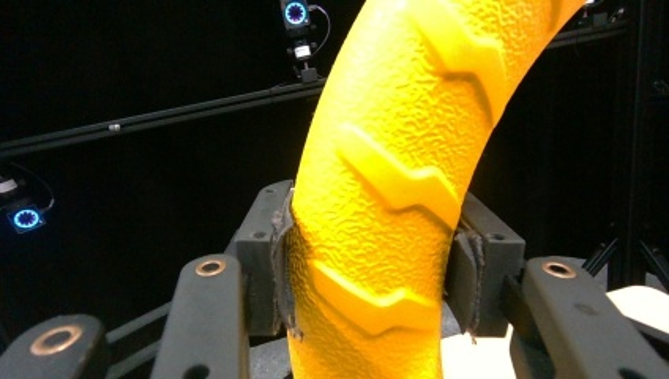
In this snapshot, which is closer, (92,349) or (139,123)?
(92,349)

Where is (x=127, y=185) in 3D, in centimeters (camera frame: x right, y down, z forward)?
(-65.7, -1.1, 108.3)

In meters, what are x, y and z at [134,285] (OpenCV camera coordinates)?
(-0.690, 0.333, 1.182)

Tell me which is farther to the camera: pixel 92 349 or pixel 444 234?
pixel 444 234

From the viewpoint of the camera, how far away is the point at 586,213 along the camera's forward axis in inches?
50.69

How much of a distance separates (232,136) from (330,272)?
1.057 meters

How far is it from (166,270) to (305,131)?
0.675m

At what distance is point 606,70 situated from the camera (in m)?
1.137

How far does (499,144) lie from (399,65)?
4.123ft

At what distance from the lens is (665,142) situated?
1.078 metres

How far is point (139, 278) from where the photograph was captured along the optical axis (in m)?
1.177

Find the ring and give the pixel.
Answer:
(395, 190)

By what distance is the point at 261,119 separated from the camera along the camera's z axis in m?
1.065

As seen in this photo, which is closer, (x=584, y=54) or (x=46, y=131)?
(x=46, y=131)

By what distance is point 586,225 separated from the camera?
130.2 centimetres

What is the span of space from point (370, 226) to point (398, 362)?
1.41 inches

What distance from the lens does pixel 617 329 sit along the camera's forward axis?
53 millimetres

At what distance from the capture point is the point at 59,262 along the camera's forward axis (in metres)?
1.143
